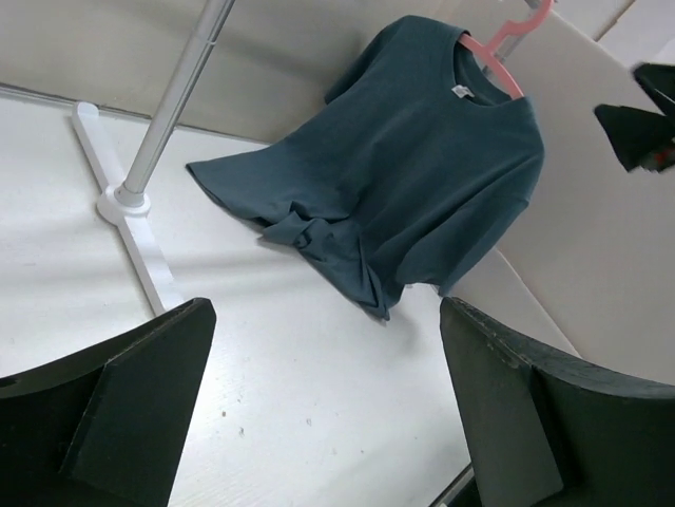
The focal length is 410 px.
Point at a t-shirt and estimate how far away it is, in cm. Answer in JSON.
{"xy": [397, 187], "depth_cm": 75.3}
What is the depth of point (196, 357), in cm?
13.3
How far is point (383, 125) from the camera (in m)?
0.76
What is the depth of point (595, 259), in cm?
74.8
